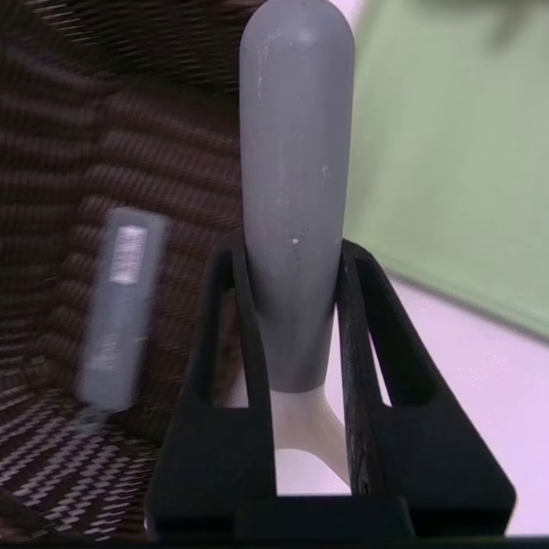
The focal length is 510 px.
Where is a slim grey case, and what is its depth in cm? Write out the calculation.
Location: (118, 309)
Opposite edges: (97, 429), (139, 210)
Apparent size = sqrt((139 - 97)^2 + (429 - 210)^2) = 223 px
True size: about 14.8 cm
Distance = focal length * true size / apparent size = 510 * 14.8 / 223 = 33.8 cm
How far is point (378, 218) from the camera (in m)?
0.288
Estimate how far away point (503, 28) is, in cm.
25.8
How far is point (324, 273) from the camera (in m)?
0.135
